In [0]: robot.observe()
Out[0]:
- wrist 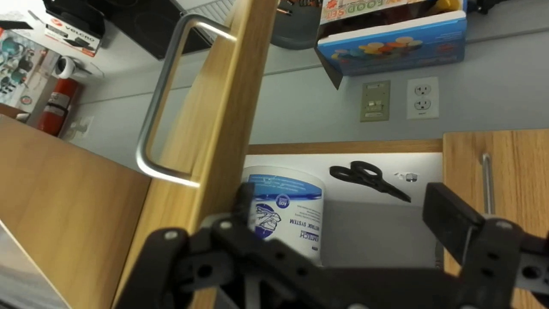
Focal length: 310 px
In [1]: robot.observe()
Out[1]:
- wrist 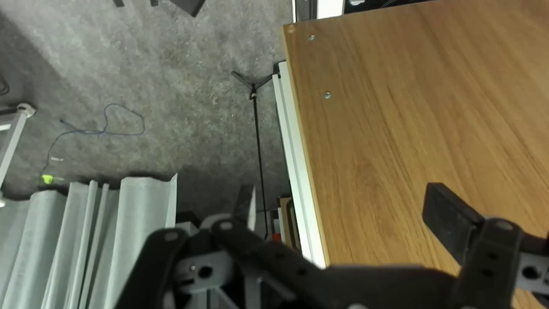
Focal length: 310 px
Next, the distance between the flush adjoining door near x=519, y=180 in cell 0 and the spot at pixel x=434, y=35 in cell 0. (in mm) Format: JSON {"answer_mm": 407}
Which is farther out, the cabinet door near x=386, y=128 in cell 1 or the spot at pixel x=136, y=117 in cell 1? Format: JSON {"answer": "spot at pixel x=136, y=117 in cell 1"}
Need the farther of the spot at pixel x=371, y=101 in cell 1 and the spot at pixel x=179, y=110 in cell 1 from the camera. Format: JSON {"answer": "spot at pixel x=179, y=110 in cell 1"}
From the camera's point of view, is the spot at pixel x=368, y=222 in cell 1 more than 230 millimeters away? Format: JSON {"answer": true}
